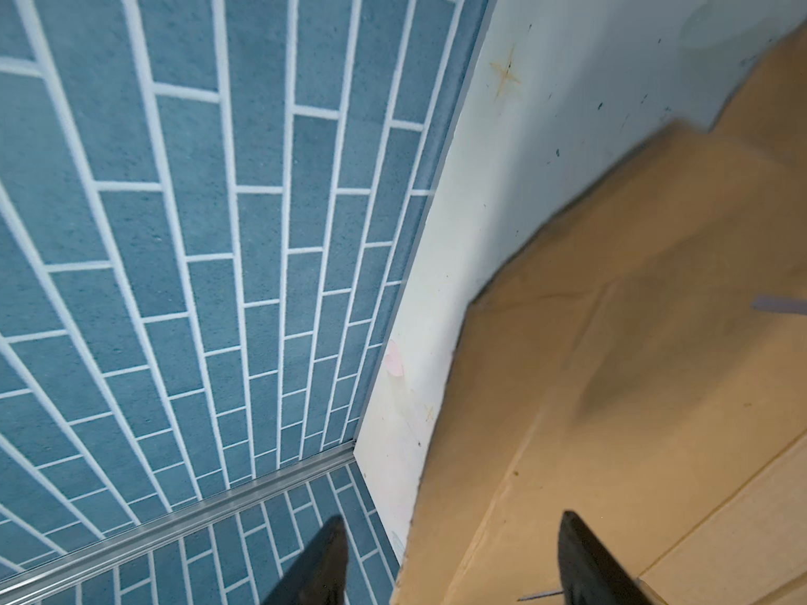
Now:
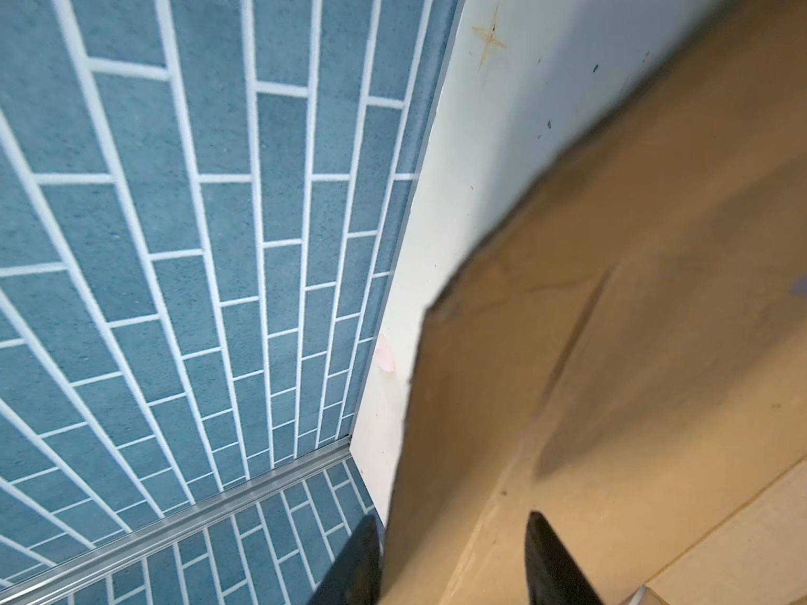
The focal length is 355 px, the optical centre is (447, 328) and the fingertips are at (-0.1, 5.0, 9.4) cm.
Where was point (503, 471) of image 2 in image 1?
[517, 450]
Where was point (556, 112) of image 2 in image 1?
[565, 143]
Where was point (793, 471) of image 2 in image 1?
[769, 466]
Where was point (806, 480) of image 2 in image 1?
[781, 475]
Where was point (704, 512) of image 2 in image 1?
[693, 504]
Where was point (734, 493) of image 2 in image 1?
[719, 487]
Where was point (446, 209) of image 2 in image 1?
[459, 224]
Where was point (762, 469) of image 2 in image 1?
[744, 464]
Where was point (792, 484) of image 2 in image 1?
[769, 479]
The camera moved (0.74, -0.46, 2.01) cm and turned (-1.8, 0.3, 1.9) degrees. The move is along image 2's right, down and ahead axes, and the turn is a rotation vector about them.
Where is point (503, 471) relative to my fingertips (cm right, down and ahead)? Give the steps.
Same point in image 1: (517, 450)
Lens distortion: small
Corrected for the turn = (517, 450) rotated by (1.8, -0.3, -1.9) degrees = (518, 435)
Parallax in y = 435 - 471 = -36 px
Pixels from centre = 435 - 328 = 107 px
Depth = (focal length * move down - pixels from centre * move ahead) / parallax = (355 * (-0.46) - 107 * 2.01) / (-36) = (-163.3 - 215.07) / (-36) = -378.37 / (-36) = 10.5 cm
Right of the camera ~ 1.6 cm
Down from the camera ~ 3.9 cm
From the fingertips = (right, down, depth) - fingertips = (1.6, 3.9, 10.5) - (-0.1, 5.0, 9.4) = (1.7, -1.1, 1.1) cm
Between the fingers? maybe
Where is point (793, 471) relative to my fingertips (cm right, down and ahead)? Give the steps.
Same point in image 1: (769, 466)
Lens distortion: small
Corrected for the turn = (769, 466) rotated by (1.8, -0.3, -1.9) degrees = (766, 442)
Parallax in y = 442 - 471 = -29 px
Pixels from centre = 442 - 328 = 114 px
Depth = (focal length * move down - pixels from centre * move ahead) / parallax = (355 * (-0.46) - 114 * 2.01) / (-29) = (-163.3 - 229.14) / (-29) = -392.44 / (-29) = 13.5 cm
Right of the camera ~ 13.2 cm
Down from the camera ~ 5.1 cm
From the fingertips = (right, down, depth) - fingertips = (13.2, 5.1, 13.5) - (-0.1, 5.0, 9.4) = (13.3, 0.1, 4.1) cm
Between the fingers? no
